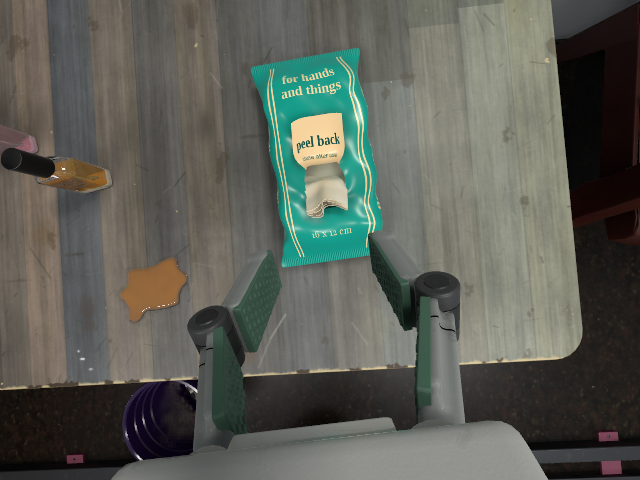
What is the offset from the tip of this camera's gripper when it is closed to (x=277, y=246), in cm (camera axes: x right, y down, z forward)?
(-4.5, -0.9, 14.5)

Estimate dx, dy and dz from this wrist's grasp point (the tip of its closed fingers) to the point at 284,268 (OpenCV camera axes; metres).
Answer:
(-0.037, 0.013, 0.145)

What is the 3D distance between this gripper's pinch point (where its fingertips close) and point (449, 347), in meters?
0.08

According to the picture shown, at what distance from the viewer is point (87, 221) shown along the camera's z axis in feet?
1.03

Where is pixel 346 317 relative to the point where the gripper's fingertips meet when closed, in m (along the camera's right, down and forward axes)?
(0.025, 0.062, 0.140)

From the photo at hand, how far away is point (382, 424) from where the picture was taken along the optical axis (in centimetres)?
6.0

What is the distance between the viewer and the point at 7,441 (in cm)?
107.1

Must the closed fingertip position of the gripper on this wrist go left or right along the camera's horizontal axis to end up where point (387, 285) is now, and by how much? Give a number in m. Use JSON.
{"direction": "right", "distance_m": 0.029}

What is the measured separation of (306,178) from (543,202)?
0.756 feet

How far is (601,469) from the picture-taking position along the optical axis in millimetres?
958

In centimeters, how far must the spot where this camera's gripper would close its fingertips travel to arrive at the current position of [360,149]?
14.2

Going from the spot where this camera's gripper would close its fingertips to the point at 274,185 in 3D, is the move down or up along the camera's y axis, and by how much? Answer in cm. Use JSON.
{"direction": "up", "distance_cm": 7.1}

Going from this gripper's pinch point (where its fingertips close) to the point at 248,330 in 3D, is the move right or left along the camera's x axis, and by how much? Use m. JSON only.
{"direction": "left", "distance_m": 0.031}

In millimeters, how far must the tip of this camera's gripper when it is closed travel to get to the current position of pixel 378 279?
29

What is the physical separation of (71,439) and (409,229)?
1.42 m

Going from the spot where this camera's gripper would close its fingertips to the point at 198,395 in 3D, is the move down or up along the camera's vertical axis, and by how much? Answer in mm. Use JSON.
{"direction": "down", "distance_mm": 33}

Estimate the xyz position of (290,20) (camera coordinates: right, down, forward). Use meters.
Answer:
(-0.030, -0.225, 0.307)

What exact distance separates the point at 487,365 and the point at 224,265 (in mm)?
1023

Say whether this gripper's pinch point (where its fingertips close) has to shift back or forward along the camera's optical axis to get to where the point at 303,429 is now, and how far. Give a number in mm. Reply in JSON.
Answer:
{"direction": "back", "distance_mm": 95}

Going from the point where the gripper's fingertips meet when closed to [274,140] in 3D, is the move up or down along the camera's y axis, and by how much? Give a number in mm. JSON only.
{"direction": "up", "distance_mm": 103}
